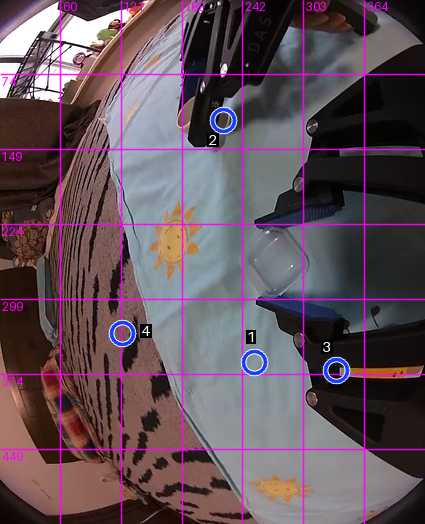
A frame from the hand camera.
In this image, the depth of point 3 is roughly 0.061 metres.
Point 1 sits 0.126 metres from the camera.
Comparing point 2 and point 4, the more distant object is point 4.
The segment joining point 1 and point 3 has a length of 0.073 metres.
